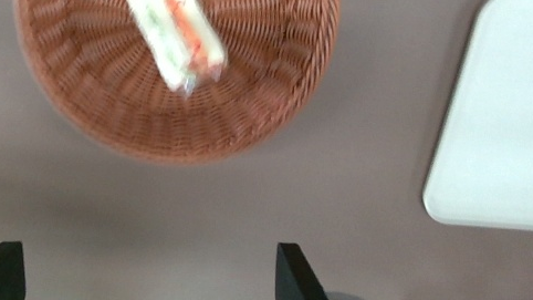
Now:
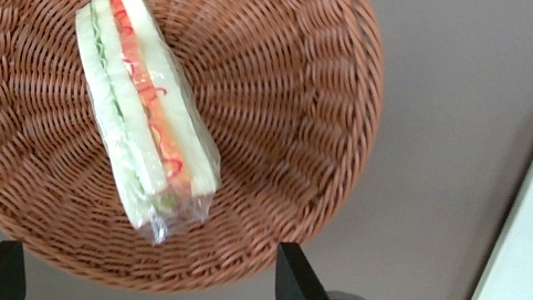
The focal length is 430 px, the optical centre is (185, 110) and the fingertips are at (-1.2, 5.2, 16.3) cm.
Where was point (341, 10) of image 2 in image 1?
out of view
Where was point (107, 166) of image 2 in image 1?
[145, 76]
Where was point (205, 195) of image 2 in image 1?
[217, 64]
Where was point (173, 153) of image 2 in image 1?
[194, 39]
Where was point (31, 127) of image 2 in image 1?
[87, 52]
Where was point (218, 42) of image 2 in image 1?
out of view
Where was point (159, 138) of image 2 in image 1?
[183, 30]
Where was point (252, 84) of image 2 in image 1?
[247, 0]
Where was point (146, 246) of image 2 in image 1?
[180, 129]
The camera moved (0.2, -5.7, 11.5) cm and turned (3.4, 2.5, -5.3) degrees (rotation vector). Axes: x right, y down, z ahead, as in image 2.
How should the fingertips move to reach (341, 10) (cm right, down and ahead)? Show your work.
Same point in image 1: out of view, so can't triangulate
Depth ~ 25.4 cm
Right of the camera = (x - centre x) * depth / focal length = (341 - 185) * 25.4 / 430 = 9.2 cm
Down from the camera = (y - centre y) * depth / focal length = (10 - 110) * 25.4 / 430 = -5.9 cm
Offset = (right, down, depth) - fingertips = (9.2, -5.9, 25.4) - (-1.2, 5.2, 16.3) = (10.4, -11.1, 9.1) cm
Between the fingers? no
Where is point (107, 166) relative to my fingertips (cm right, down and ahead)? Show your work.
Same point in image 1: (145, 76)
Lens distortion: small
With the camera's turn undone = (145, 76) rotated by (-3.4, -2.5, 5.3) degrees = (128, 97)
Shift in y = 97 - 166 = -69 px
Pixels from centre = 97 - 110 = -13 px
Depth = (focal length * move down - pixels from centre * move ahead) / shift = (430 * (-5.7) - (-13) * 11.5) / (-69) = (-2451 - (-149.5)) / (-69) = -2301.5 / (-69) = 33.4 cm
Right of the camera = (x - centre x) * depth / focal length = (107 - 185) * 33.4 / 430 = -6.1 cm
Down from the camera = (y - centre y) * depth / focal length = (166 - 110) * 33.4 / 430 = 4.3 cm
Offset = (right, down, depth) - fingertips = (-6.1, 4.3, 33.4) - (-1.2, 5.2, 16.3) = (-4.9, -0.9, 17.1) cm
Between the fingers? no
